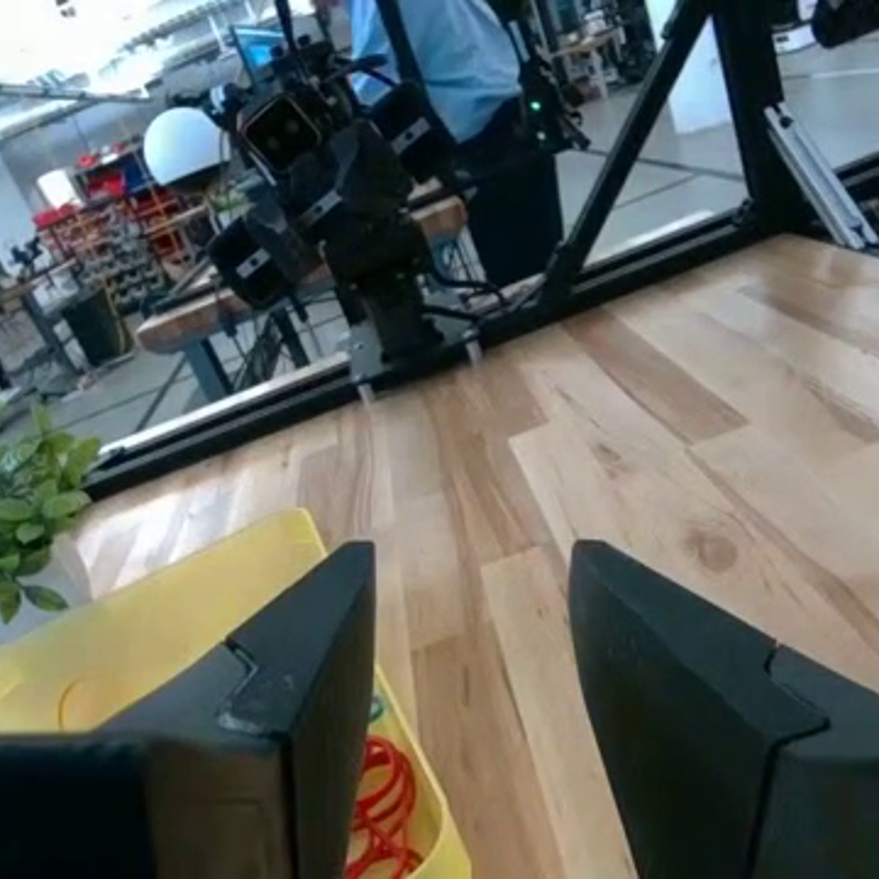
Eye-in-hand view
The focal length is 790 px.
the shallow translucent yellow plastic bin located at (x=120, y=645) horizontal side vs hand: Left.
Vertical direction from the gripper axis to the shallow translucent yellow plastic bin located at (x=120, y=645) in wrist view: Down.
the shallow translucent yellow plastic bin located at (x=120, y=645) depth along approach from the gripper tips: 26.2 cm.
